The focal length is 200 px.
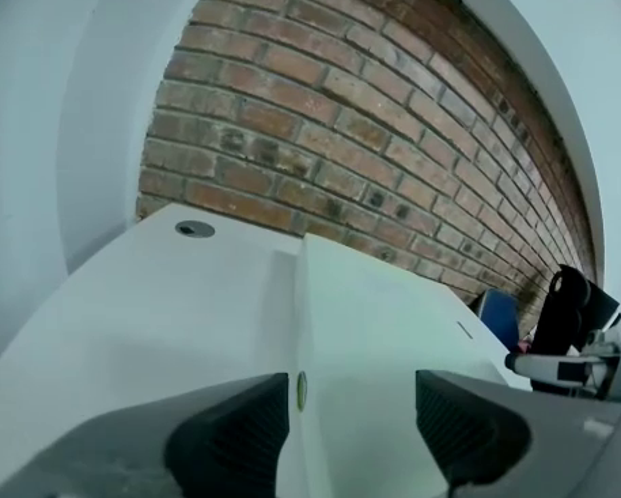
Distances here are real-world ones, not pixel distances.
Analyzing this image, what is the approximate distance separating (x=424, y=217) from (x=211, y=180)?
491mm

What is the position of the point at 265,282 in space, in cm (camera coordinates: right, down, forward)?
(-6.2, 4.5, 28.3)

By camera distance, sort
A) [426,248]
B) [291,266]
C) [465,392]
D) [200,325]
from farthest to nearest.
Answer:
1. [426,248]
2. [291,266]
3. [200,325]
4. [465,392]

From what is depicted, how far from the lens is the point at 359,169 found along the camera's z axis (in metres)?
0.41

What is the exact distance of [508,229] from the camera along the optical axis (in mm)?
507

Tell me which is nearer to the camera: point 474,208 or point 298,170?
point 298,170

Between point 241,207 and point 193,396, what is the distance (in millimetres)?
405

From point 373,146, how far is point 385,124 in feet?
0.17

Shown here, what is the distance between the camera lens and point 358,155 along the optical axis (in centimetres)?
39.9

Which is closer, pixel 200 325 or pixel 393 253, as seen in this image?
pixel 200 325

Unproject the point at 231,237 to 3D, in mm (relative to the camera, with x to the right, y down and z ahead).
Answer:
(-138, -21, 360)

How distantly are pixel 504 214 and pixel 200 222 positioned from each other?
0.83 meters

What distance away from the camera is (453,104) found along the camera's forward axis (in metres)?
0.35

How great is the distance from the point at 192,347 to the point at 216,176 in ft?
1.09

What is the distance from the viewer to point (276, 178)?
407mm

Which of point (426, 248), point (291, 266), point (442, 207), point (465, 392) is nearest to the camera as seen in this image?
point (465, 392)

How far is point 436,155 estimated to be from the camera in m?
0.40

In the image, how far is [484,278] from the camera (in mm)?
591

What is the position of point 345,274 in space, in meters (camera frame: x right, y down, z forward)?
(0.036, 0.026, 0.210)

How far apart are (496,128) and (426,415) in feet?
2.18

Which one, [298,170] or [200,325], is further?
[298,170]

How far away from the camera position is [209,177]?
392 mm

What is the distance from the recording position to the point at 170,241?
0.29m
